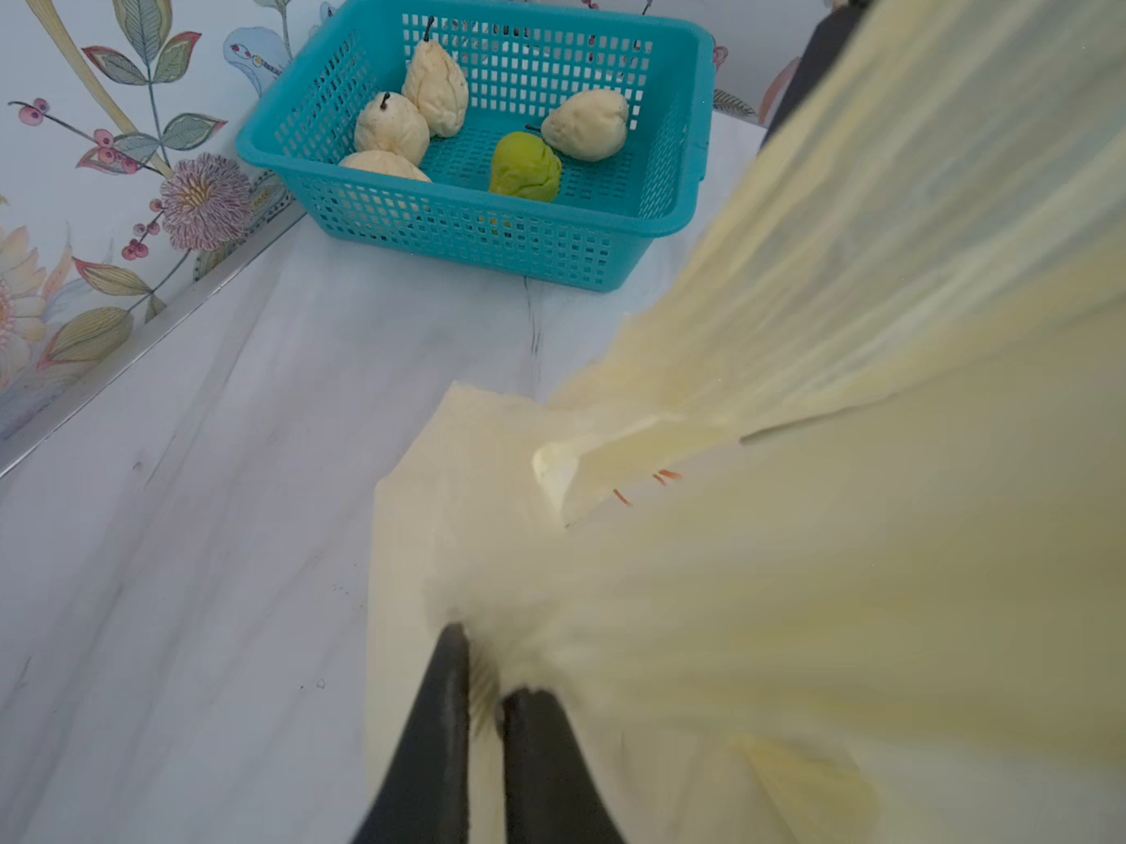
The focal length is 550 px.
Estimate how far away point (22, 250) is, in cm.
38.6
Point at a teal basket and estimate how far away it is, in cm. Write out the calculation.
Position in the image: (476, 244)
Edge pixels: (254, 110), (706, 164)
Size in pixels = √((706 − 254)² + (164 − 110)²) = 455 px
Physical size ≈ 34.9 cm
Depth = focal length × physical size / size in pixels = 550 × 34.9 / 455 = 42.2 cm
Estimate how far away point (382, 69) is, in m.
0.572
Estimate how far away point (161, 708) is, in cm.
30.7
